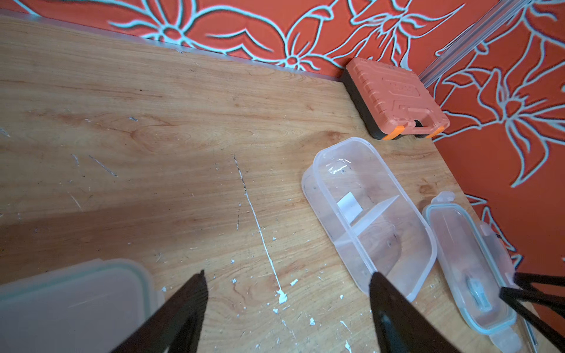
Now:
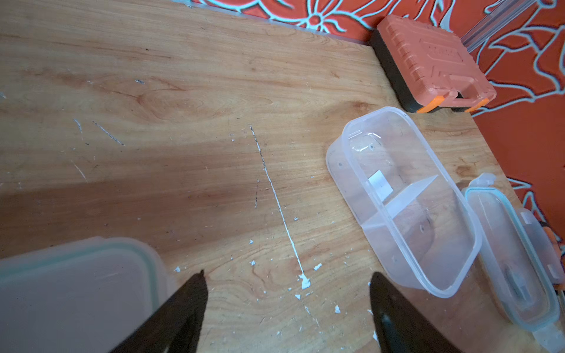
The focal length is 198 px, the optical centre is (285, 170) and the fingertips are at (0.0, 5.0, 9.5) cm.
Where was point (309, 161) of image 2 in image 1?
[287, 186]
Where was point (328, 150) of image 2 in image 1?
[303, 175]
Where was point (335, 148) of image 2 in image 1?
[310, 173]
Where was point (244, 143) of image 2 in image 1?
[228, 171]
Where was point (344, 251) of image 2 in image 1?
[318, 266]
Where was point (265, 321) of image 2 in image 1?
[245, 335]
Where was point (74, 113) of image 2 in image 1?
[72, 149]
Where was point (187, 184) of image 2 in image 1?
[174, 210]
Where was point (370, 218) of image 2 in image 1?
[341, 236]
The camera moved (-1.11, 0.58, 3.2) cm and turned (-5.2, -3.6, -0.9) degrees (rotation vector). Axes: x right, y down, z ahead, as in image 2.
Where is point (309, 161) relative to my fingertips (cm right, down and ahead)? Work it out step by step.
In image 1: (287, 186)
Lens distortion: small
Corrected for the turn = (287, 186) rotated by (5.2, 3.6, 0.9) degrees = (299, 168)
Disparity in x = 299 - 309 = -10 px
Pixels from centre = 299 - 285 = 14 px
Depth = (focal length * move right - pixels from centre * move ahead) / disparity = (198 * (-1.11) - 14 * 3.2) / (-10) = (-219.78 - 44.8) / (-10) = -264.58 / (-10) = 26.5 cm
Right of the camera = (x - centre x) * depth / focal length = (309 - 285) * 26.5 / 198 = 3.2 cm
Down from the camera = (y - centre y) * depth / focal length = (161 - 170) * 26.5 / 198 = -1.2 cm
From the fingertips = (right, down, depth) - fingertips = (3.2, -1.2, 26.5) - (0.0, 5.0, 9.5) = (3.2, -6.2, 17.0) cm
Between the fingers? no
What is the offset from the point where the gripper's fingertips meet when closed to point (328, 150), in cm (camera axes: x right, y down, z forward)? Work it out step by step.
In image 1: (303, 175)
Lens distortion: small
Corrected for the turn = (303, 175) rotated by (5.2, 3.6, 0.9) degrees = (316, 157)
Disparity in x = 316 - 328 = -12 px
Pixels from centre = 316 - 285 = 31 px
Depth = (focal length * move right - pixels from centre * move ahead) / disparity = (198 * (-1.11) - 31 * 3.2) / (-12) = (-219.78 - 99.2) / (-12) = -318.98 / (-12) = 26.6 cm
Right of the camera = (x - centre x) * depth / focal length = (328 - 285) * 26.6 / 198 = 5.8 cm
Down from the camera = (y - centre y) * depth / focal length = (150 - 170) * 26.6 / 198 = -2.7 cm
From the fingertips = (right, down, depth) - fingertips = (5.8, -2.7, 26.6) - (0.0, 5.0, 9.5) = (5.8, -7.7, 17.1) cm
Between the fingers? no
